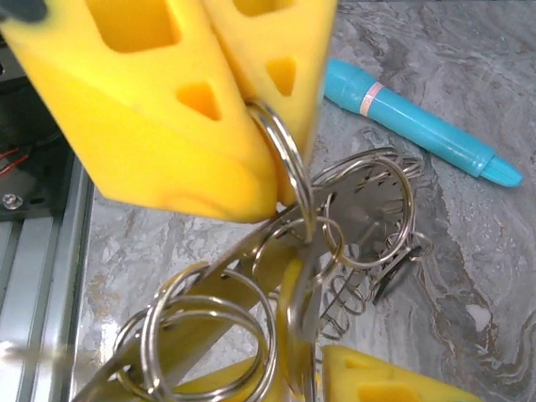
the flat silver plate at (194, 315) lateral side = Left.
